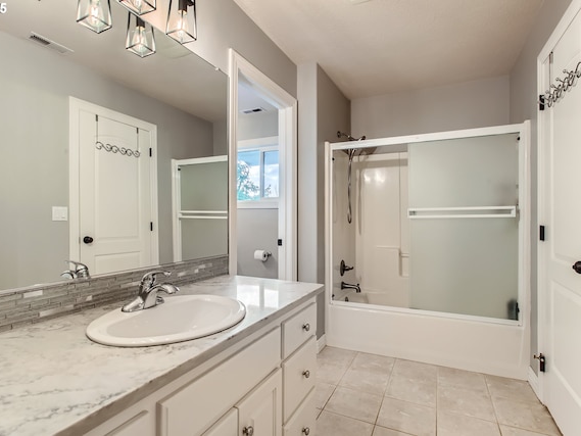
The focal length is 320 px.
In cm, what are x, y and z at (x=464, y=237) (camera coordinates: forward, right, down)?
(248, 136, 15)

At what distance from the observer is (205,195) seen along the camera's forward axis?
1729 millimetres

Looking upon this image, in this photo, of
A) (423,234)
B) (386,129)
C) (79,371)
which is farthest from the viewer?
(386,129)

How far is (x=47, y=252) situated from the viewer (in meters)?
1.01

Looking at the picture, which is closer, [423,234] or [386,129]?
[423,234]

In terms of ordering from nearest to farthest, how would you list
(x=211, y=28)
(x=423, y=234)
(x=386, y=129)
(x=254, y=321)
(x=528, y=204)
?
(x=254, y=321), (x=211, y=28), (x=528, y=204), (x=423, y=234), (x=386, y=129)

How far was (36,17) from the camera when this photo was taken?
0.99 metres

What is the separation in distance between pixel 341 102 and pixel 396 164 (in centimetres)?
87

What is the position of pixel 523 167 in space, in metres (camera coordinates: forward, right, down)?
(2.22, 1.62, -0.35)

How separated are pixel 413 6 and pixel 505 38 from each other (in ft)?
2.86

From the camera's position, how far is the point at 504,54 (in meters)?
2.54

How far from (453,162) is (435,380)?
1621mm

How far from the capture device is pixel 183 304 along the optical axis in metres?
1.21

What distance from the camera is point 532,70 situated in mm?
2163

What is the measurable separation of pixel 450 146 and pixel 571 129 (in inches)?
39.4

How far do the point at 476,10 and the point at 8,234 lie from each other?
2.66 meters

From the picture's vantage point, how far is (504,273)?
2.33 m

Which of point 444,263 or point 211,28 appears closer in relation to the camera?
point 211,28

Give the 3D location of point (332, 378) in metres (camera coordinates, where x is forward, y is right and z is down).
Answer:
(2.23, 0.30, 1.13)

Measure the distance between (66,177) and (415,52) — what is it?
257 centimetres

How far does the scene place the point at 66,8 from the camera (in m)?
1.08

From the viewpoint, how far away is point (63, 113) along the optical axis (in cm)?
105

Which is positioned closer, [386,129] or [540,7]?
[540,7]
